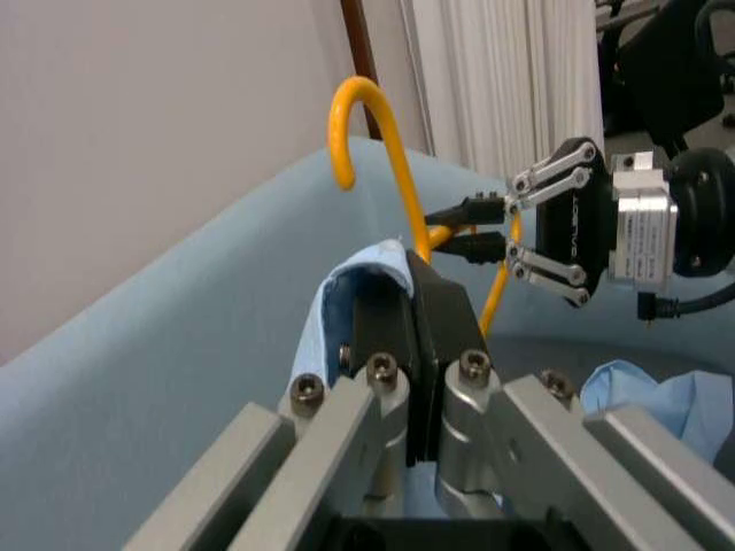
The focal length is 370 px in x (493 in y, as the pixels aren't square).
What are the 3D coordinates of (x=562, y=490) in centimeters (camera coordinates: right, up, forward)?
(3.6, -2.9, 6.7)

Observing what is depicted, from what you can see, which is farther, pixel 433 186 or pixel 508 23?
pixel 508 23

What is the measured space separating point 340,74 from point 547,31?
1.863ft

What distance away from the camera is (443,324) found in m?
0.11

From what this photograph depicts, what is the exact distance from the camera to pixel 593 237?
0.27 m

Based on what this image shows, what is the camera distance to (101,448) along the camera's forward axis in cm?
43.8

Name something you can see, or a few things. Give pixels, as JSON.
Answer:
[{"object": "hook", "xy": [397, 153]}]

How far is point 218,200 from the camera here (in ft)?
2.26

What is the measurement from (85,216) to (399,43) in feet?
3.02

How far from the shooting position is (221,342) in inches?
21.48

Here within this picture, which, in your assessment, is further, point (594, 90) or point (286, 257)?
point (594, 90)

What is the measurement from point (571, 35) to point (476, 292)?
0.65 meters

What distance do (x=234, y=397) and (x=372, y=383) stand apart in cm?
51.6

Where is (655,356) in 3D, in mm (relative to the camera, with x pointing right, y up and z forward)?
(456, -92, 575)

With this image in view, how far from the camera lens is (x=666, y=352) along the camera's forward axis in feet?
1.85

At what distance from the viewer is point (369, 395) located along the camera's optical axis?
0.08 m

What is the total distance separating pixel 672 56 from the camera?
4.646 feet

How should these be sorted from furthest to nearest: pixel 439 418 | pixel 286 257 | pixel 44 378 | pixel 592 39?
pixel 592 39
pixel 286 257
pixel 44 378
pixel 439 418
